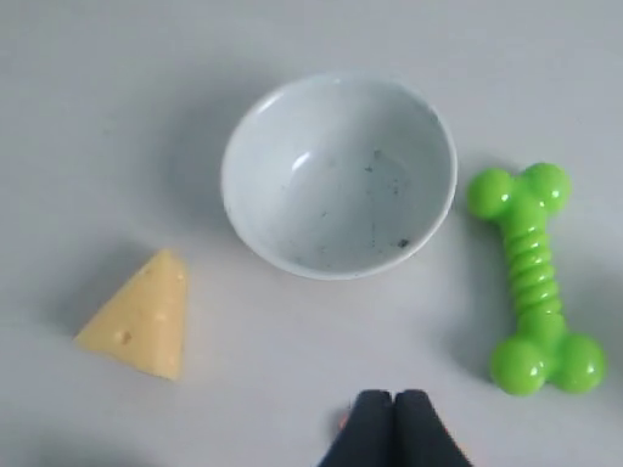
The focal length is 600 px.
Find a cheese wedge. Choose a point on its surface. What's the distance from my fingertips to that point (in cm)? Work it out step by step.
Where the fingertips would meet: at (395, 436), depth ≈ 12.0 cm
Cheese wedge: at (136, 328), depth ≈ 31.9 cm
Ahead = object depth − fingertip depth = 31.9 − 12.0 = 19.9 cm
Right of the fingertips ≈ -13.4 cm
Down from the fingertips ≈ -0.2 cm
Straight-line distance = √(ahead² + right² + down²) = √(19.9² + (-13.4)² + (-0.2)²) = 24.0 cm
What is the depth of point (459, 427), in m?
0.324
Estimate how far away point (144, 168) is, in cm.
39.1
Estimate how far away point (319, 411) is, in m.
0.331
